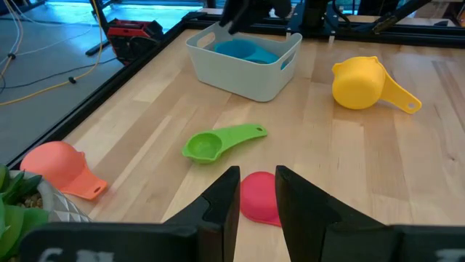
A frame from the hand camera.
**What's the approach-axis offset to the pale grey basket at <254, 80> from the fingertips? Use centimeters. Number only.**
30.9

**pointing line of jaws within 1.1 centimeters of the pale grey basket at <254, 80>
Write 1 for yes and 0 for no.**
0

